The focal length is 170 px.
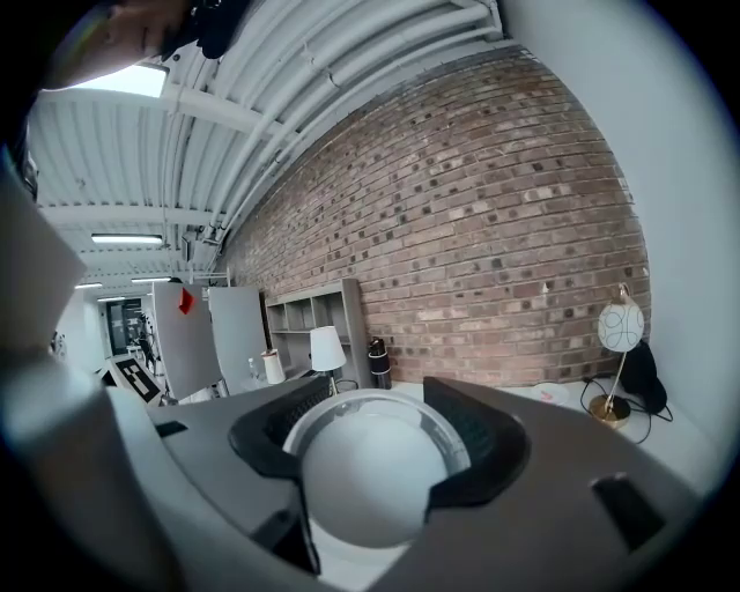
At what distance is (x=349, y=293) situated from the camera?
0.894 m

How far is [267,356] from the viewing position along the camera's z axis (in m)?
1.019

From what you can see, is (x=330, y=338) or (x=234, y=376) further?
(x=234, y=376)

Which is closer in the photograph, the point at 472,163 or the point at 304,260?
the point at 472,163

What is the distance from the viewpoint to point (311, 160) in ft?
3.789

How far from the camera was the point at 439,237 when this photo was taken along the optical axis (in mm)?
712

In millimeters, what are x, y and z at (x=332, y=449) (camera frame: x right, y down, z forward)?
(-18, 69, 62)

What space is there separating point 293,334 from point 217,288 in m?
0.848

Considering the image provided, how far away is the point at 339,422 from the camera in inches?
2.86

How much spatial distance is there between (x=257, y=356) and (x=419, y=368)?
5.134 feet

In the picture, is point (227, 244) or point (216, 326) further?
point (227, 244)

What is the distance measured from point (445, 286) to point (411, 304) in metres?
0.183

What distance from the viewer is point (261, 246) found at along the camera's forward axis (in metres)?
1.676

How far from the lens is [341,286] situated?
85.8 cm

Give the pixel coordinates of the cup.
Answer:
(370,487)

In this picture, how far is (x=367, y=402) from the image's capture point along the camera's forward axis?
0.261 feet

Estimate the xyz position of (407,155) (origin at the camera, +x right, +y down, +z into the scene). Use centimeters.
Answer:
(17.3, -70.9, 74.6)

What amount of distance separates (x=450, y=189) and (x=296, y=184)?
1255 millimetres
